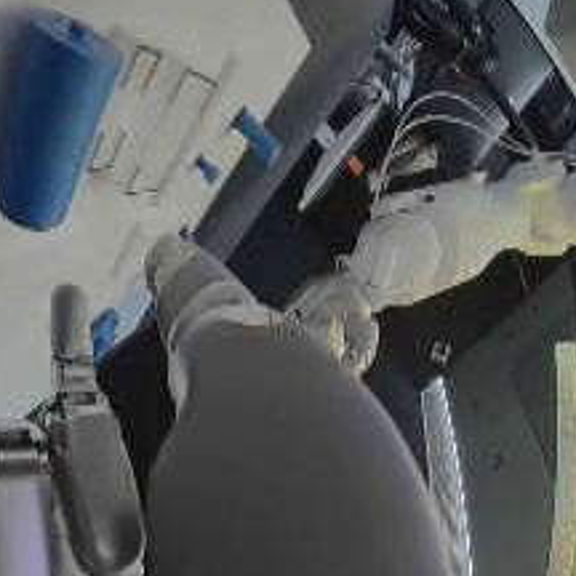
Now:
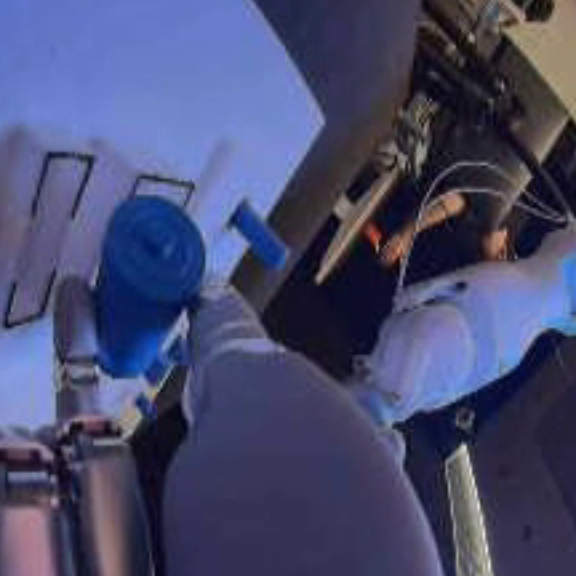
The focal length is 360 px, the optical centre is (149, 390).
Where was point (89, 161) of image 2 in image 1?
[157, 54]
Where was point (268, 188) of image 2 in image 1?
[264, 98]
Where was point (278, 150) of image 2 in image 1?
[272, 69]
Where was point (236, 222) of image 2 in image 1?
[236, 125]
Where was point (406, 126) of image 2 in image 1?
[391, 61]
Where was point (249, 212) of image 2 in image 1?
[248, 116]
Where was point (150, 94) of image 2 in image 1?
[191, 17]
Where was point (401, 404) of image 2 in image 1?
[374, 292]
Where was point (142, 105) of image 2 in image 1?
[186, 24]
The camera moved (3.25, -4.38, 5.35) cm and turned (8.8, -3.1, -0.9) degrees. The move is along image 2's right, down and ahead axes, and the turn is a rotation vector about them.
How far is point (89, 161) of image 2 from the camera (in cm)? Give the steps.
Match in image 1: (157, 54)
Lens distortion: too large to triangulate
Depth by eye: about 10.0 cm
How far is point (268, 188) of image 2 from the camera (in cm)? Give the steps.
Match in image 1: (264, 98)
Lens distortion: too large to triangulate
Depth by eye: about 26.0 cm
